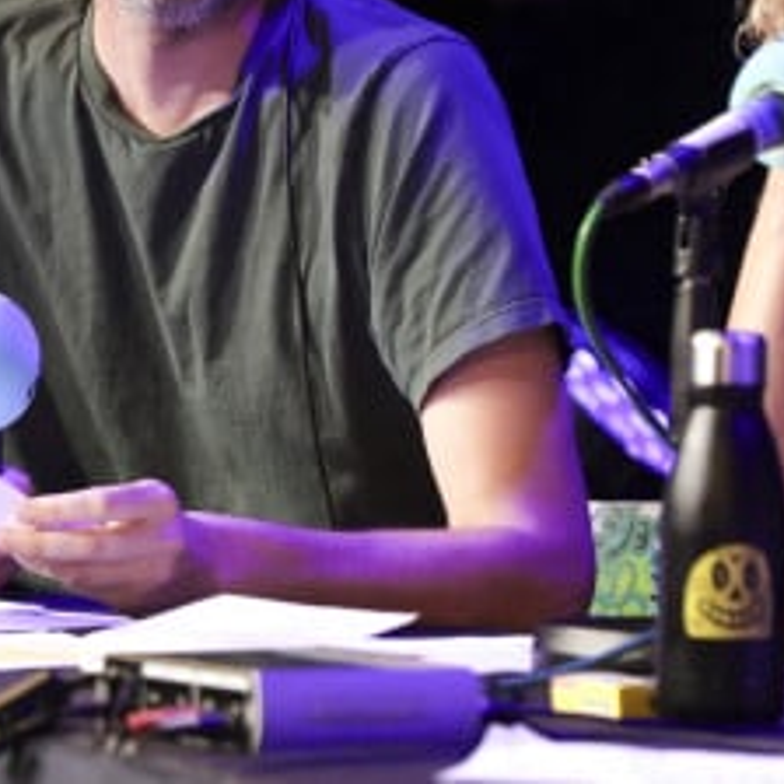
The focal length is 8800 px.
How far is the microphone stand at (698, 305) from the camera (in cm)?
567.0
